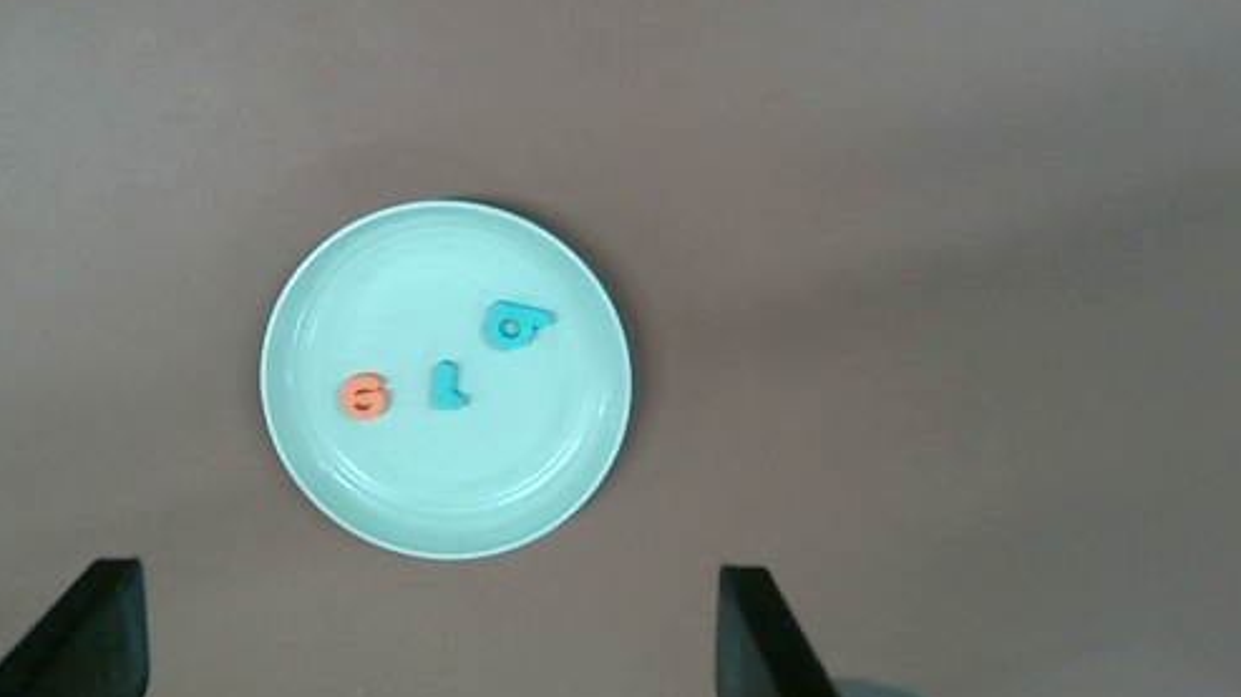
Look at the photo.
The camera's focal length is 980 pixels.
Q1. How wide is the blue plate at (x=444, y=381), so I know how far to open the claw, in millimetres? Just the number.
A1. 198

